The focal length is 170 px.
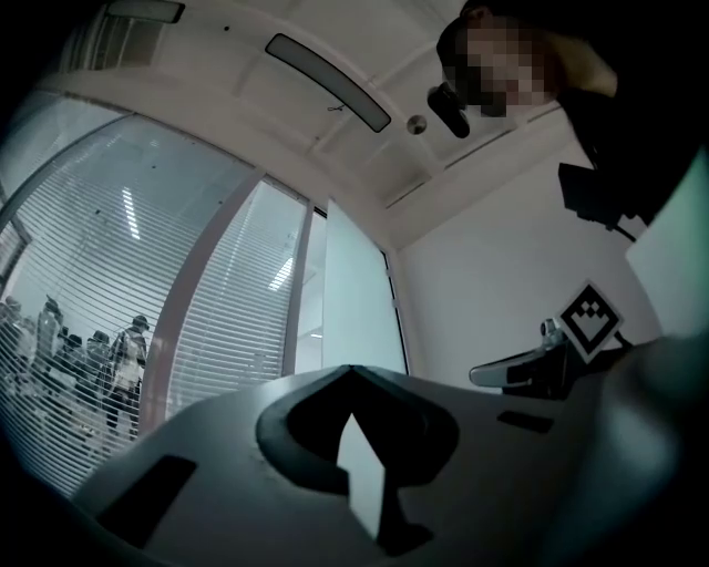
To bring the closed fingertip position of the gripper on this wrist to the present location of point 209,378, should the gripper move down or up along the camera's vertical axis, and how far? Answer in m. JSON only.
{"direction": "down", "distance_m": 0.256}

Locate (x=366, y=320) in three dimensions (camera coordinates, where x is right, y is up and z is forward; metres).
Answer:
(0.073, -0.245, 1.071)

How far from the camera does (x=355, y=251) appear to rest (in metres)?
1.330

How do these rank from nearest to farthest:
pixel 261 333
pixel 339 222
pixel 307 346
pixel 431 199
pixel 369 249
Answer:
pixel 261 333, pixel 307 346, pixel 339 222, pixel 369 249, pixel 431 199

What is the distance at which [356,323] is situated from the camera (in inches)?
38.96

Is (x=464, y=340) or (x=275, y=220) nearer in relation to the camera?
(x=275, y=220)

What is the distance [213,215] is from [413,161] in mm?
2617

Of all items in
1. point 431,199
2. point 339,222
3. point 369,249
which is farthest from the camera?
point 431,199

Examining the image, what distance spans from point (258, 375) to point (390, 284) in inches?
50.33

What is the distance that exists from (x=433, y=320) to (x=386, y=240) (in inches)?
40.80

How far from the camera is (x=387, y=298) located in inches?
54.75

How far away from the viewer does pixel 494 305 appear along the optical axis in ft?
3.514

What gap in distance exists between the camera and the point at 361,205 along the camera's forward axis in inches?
75.38

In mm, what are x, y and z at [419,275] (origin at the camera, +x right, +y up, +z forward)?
(666, 83, 1662)

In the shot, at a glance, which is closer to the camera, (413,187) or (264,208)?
(264,208)

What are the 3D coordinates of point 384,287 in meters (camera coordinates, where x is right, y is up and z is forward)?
(0.264, -0.037, 1.447)

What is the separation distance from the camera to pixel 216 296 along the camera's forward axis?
20.52 inches

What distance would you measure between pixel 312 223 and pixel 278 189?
1.112 ft

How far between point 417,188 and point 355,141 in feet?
3.770

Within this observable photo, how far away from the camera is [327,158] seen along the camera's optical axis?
1919 millimetres

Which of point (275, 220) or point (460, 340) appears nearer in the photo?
point (275, 220)

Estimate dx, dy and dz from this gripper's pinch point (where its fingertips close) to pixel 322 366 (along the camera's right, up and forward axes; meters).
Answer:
(-0.153, -0.325, 0.598)

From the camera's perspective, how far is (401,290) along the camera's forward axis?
5.167 feet

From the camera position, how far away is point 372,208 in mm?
2137

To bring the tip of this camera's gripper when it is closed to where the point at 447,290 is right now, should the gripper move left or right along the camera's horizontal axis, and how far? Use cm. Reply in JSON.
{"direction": "right", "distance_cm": 82.6}

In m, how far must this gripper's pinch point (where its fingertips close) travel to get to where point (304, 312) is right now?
0.723

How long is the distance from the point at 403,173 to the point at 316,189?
1704 millimetres
